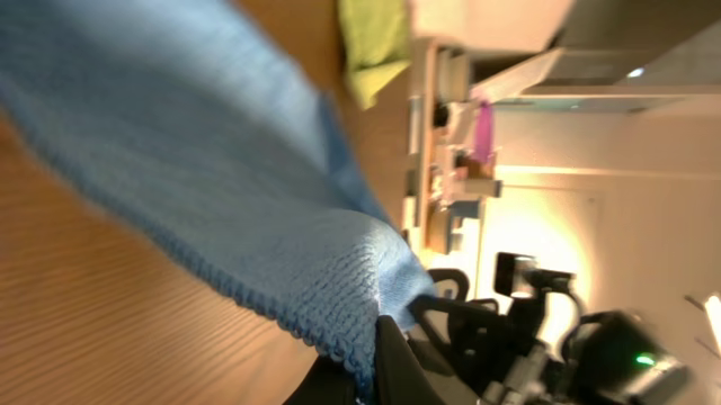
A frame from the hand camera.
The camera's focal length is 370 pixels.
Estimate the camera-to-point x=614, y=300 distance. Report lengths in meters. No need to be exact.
3.2 m

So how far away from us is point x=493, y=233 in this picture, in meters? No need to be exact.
3.5 m

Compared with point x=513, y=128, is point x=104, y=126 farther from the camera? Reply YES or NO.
NO

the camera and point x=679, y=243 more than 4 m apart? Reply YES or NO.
NO

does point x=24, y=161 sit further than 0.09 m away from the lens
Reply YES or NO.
YES

